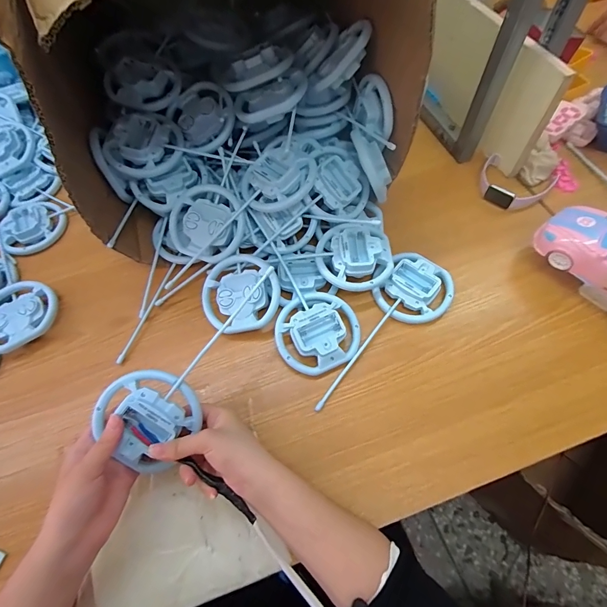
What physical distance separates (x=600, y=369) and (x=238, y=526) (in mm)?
446

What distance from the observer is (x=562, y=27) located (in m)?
0.437

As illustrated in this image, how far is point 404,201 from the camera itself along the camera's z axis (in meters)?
0.543

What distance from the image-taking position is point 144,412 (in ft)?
1.102

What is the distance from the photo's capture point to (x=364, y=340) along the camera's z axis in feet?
1.434

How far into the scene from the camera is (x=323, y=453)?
1.253ft

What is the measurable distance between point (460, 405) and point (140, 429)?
1.134 feet

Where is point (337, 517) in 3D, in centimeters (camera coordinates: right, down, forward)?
(3.1, 19.4, 31.9)

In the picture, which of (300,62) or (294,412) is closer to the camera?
(294,412)

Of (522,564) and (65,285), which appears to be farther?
(522,564)

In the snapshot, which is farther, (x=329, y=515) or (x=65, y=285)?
(x=65, y=285)

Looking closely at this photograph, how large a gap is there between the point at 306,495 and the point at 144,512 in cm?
17.7

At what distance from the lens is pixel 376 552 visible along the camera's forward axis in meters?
0.308

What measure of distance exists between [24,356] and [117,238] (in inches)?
7.58

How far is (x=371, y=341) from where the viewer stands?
44.1cm

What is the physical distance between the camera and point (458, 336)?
0.443 m

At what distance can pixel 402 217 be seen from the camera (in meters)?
0.520

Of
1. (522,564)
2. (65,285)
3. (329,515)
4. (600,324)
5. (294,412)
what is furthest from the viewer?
(522,564)

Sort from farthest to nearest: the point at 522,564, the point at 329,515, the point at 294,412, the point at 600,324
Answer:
1. the point at 522,564
2. the point at 600,324
3. the point at 294,412
4. the point at 329,515

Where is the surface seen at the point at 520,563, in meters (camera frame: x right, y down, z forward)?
(0.534, 0.640, 0.866)

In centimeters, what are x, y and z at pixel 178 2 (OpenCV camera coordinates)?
(-19.8, -47.7, 55.9)

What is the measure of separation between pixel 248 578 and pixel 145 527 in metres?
0.115

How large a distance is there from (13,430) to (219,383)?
0.797 feet
